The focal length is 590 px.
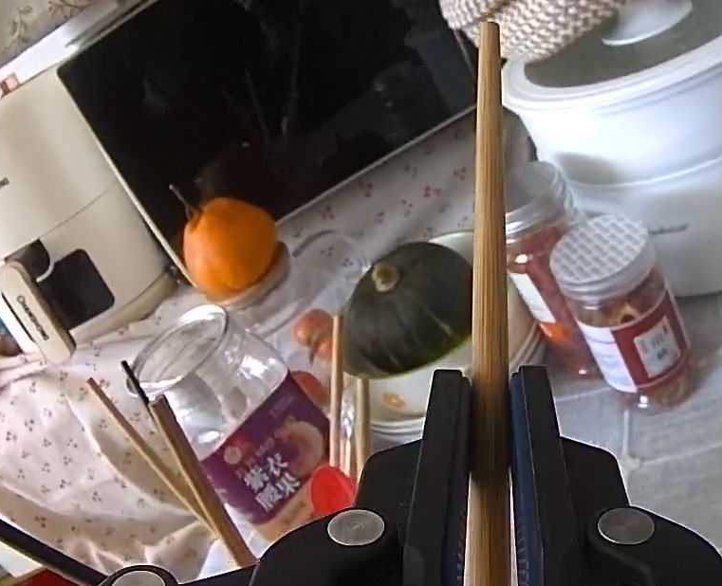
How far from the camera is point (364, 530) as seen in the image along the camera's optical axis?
0.276 feet

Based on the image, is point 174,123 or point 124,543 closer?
point 174,123

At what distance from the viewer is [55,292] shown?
28.54 inches

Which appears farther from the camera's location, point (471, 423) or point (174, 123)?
point (174, 123)

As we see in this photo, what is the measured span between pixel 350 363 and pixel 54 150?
42.1 cm

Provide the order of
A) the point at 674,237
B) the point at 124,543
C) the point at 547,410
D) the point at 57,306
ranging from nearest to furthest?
the point at 547,410 → the point at 674,237 → the point at 57,306 → the point at 124,543

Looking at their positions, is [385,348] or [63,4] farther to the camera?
[63,4]

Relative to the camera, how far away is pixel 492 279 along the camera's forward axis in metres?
0.133

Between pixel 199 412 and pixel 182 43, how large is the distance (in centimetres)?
33.7

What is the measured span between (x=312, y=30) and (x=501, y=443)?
55.4 cm

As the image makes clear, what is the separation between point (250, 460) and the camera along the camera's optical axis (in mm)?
448

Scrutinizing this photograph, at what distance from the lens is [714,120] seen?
1.180ft

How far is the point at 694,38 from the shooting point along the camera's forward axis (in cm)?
37.0

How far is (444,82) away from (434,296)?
0.262 metres

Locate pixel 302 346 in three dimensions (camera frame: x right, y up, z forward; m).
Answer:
(-0.057, -0.052, 0.669)

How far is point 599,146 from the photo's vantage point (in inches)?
15.79

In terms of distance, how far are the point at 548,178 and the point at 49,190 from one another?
538 millimetres

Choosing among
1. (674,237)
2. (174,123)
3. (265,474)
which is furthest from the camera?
(174,123)

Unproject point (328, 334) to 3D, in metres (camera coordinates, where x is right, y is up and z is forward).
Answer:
(-0.030, -0.039, 0.650)

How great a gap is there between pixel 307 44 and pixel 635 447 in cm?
44.1

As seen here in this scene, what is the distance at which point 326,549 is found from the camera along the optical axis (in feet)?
0.266

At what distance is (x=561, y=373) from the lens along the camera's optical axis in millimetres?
487

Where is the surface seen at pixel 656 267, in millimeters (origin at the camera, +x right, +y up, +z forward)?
(166, 12, 368)
